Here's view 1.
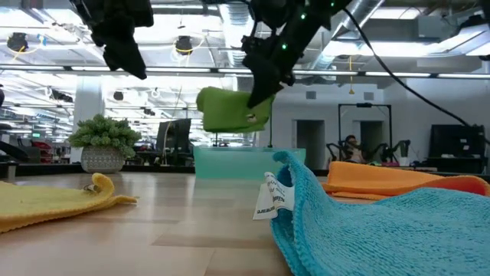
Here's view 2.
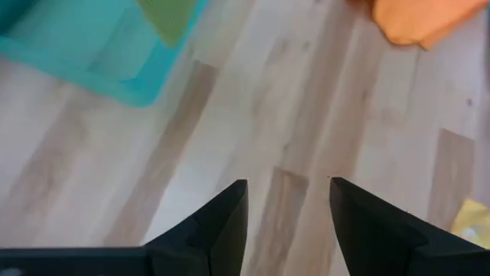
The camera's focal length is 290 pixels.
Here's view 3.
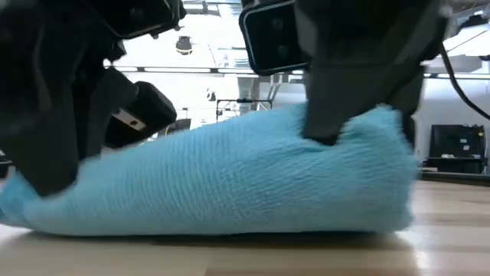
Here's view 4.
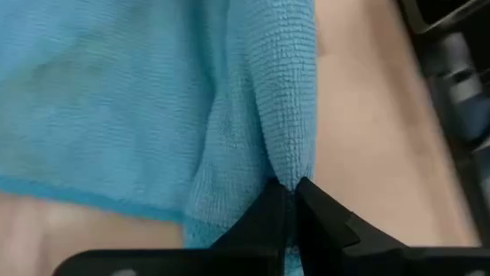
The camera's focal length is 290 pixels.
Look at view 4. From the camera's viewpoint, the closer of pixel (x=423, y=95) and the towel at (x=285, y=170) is the towel at (x=285, y=170).
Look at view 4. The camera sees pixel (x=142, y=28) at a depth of 123 millimeters.
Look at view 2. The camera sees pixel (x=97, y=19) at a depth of 324 millimeters.
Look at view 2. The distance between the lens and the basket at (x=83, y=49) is 311 millimeters.
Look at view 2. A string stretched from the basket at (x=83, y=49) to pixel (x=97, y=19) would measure 41 millimeters.
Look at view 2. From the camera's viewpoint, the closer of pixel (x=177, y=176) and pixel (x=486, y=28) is pixel (x=177, y=176).
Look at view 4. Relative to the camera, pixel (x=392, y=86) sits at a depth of 147 millimeters.
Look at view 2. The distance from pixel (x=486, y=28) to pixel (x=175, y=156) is 445 millimeters.
